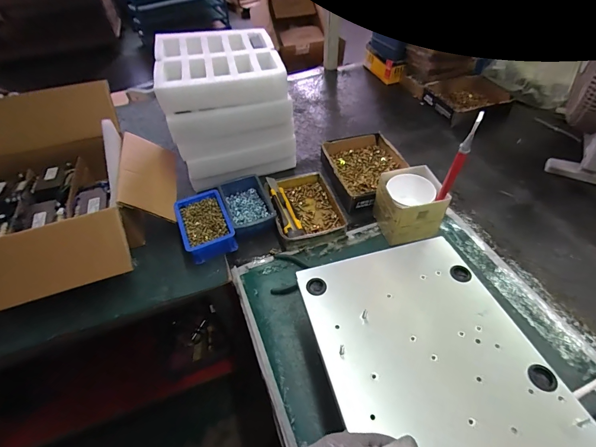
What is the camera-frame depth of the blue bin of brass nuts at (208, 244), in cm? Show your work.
Opposite edges: (192, 196), (214, 257)
Physical size across the view ≈ 14.1 cm
Size in pixels = √((214 − 192)² + (257 − 196)²) = 65 px
Focal length ≈ 320 px
Depth = focal length × physical size ÷ size in pixels = 320 × 14.1 ÷ 65 = 69.4 cm
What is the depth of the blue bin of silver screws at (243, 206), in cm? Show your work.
Opposite edges: (238, 179), (259, 232)
Physical size across the view ≈ 13.0 cm
Size in pixels = √((259 − 238)² + (232 − 179)²) = 57 px
Depth = focal length × physical size ÷ size in pixels = 320 × 13.0 ÷ 57 = 73.0 cm
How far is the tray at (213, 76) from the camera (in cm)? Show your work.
Opposite edges: (153, 79), (286, 69)
Physical size across the view ≈ 29.8 cm
Size in pixels = √((286 − 153)² + (79 − 69)²) = 133 px
Depth = focal length × physical size ÷ size in pixels = 320 × 29.8 ÷ 133 = 71.7 cm
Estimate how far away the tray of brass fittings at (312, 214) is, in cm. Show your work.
Opposite edges: (300, 175), (317, 245)
Physical size across the view ≈ 16.2 cm
Size in pixels = √((317 − 300)² + (245 − 175)²) = 72 px
Depth = focal length × physical size ÷ size in pixels = 320 × 16.2 ÷ 72 = 72.0 cm
